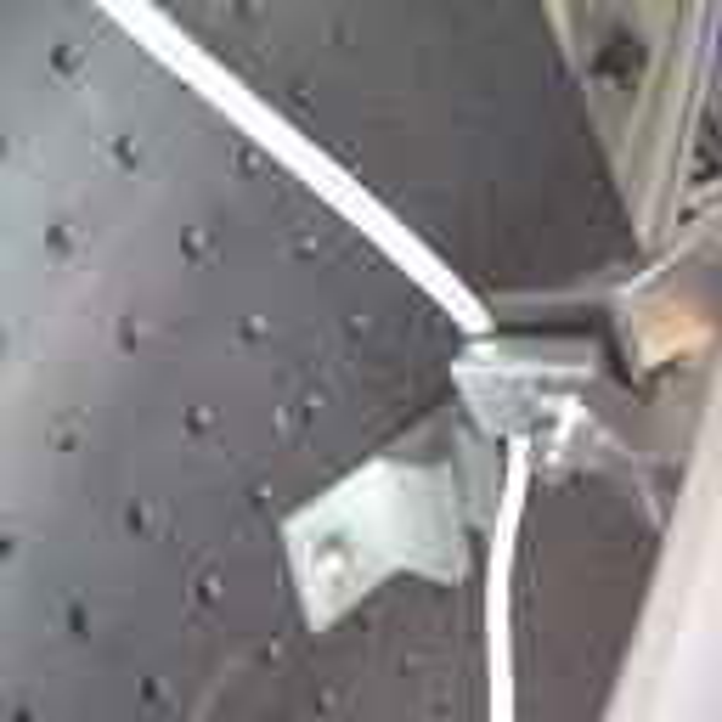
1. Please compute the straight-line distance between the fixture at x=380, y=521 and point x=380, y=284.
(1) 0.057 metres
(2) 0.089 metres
1
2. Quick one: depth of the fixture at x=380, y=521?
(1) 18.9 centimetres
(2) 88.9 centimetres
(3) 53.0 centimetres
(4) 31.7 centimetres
1
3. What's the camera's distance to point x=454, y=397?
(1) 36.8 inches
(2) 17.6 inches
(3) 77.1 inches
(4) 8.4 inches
4
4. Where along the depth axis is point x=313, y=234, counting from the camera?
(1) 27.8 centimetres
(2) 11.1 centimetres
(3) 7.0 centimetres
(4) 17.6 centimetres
4
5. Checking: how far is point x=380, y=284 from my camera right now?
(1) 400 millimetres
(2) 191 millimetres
2
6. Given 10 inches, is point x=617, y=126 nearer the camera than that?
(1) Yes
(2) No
2
